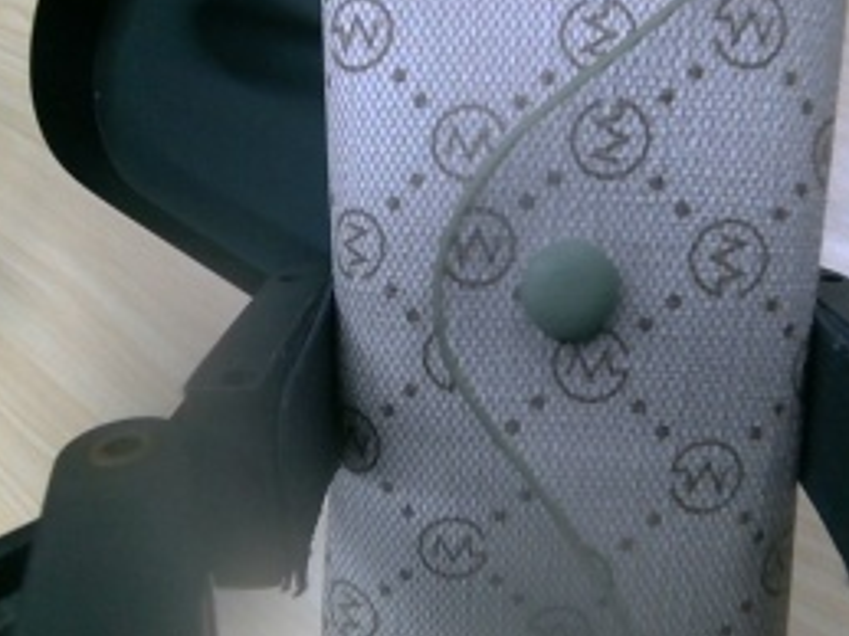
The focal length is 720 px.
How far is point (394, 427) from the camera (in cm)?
7.8
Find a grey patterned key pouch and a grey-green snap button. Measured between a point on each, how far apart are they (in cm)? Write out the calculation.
Grey patterned key pouch: at (581, 73), depth ≈ 7.0 cm
Grey-green snap button: at (572, 286), depth ≈ 7.2 cm
Difference across the image ≈ 2.1 cm
Depth difference = 7.2 - 7.0 = 0.2 cm
Straight-line distance = sqrt(difference across the image^2 + depth difference^2) = sqrt(2.1^2 + 0.2^2) = 2.1 cm
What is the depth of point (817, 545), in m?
0.18
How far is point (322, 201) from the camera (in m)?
0.25
